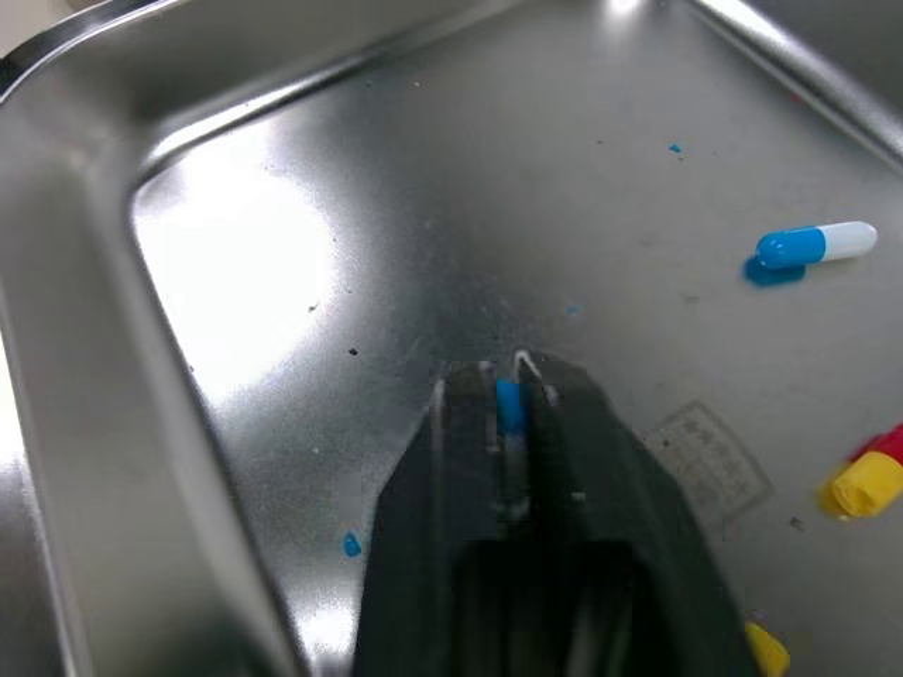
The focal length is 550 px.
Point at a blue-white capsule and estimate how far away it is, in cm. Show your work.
Location: (795, 247)
Edges: (756, 254), (876, 233)
Span in the image = sqrt((876 - 756)**2 + (254 - 233)**2) = 122 px
Real span ~ 2.6 cm
Depth = focal length * real span / span in the image = 550 * 2.6 / 122 = 11.7 cm
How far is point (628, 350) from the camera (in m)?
0.107
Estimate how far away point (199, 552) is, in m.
0.091
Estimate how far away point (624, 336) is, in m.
0.109
